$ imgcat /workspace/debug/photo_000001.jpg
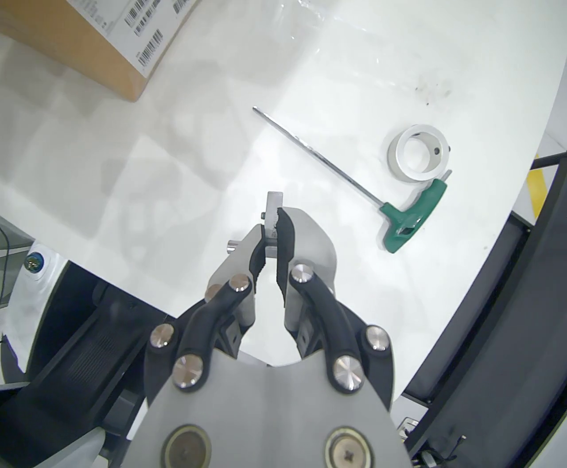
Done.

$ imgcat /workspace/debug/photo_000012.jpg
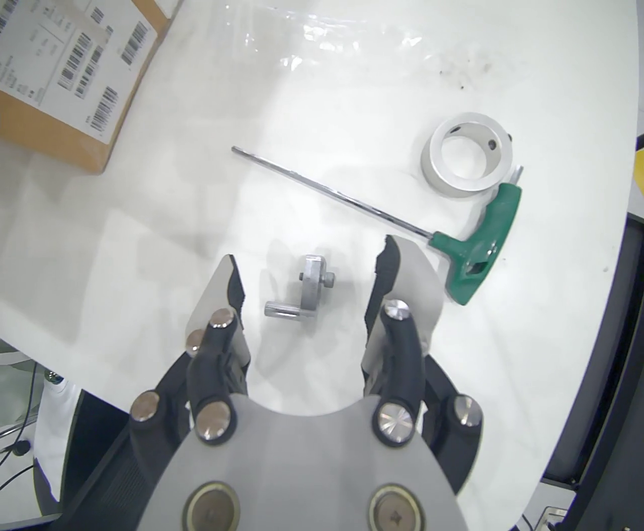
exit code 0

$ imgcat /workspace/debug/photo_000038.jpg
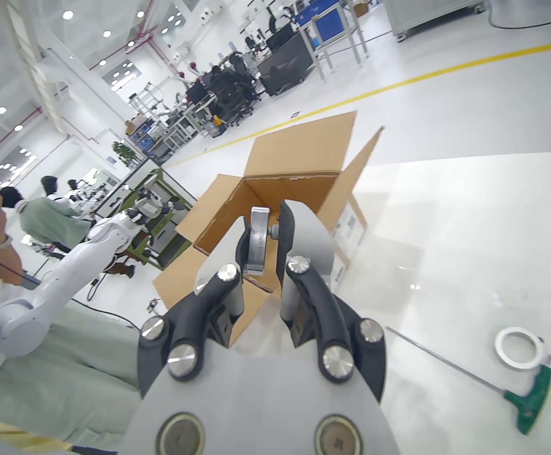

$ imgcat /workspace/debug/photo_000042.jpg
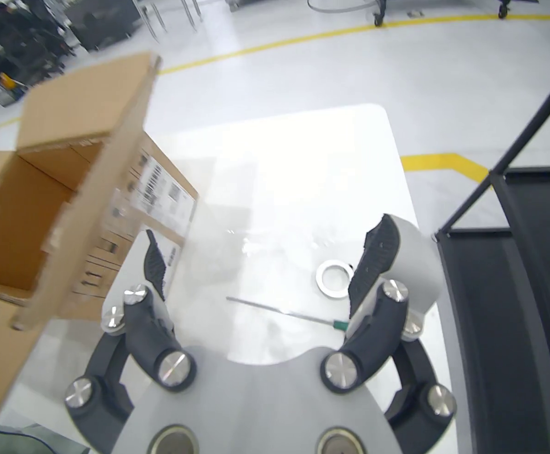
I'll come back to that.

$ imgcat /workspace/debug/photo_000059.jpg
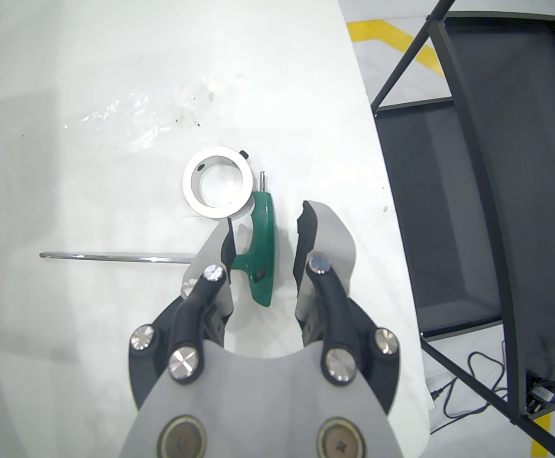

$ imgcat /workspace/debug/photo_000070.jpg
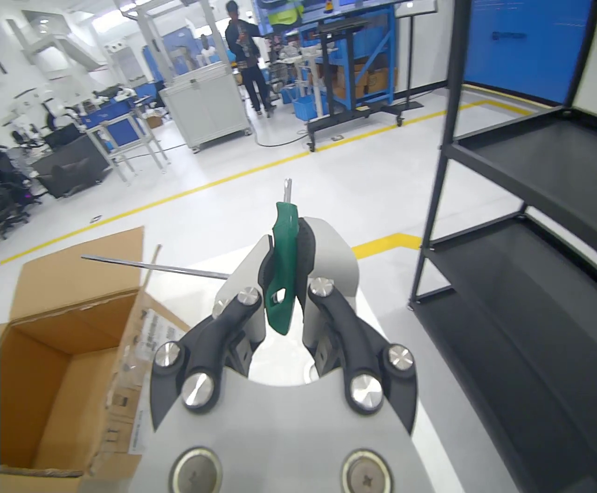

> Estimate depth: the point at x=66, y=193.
About 304 centimetres
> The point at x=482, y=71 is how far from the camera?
About 218 centimetres
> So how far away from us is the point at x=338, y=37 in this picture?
About 190 centimetres
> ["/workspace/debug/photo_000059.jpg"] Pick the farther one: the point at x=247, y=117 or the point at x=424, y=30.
The point at x=424, y=30
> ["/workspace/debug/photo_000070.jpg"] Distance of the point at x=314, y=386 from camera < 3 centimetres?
No
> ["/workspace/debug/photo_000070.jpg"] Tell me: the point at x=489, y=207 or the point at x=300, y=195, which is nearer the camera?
The point at x=489, y=207
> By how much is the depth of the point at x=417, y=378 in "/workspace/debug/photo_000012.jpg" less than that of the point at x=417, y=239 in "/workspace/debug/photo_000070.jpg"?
115 centimetres
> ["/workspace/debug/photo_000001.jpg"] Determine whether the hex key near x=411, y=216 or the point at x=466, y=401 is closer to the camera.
The hex key near x=411, y=216
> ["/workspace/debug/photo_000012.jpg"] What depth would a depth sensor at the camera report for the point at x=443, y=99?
About 16 centimetres
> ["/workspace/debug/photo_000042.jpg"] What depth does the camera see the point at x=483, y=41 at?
About 138 centimetres
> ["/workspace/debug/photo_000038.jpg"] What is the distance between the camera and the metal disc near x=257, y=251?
About 12 centimetres
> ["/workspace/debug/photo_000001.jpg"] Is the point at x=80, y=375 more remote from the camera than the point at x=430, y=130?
Yes
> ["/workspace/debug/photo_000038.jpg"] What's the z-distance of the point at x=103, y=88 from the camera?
About 459 centimetres
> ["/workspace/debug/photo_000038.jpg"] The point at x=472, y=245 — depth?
About 31 centimetres
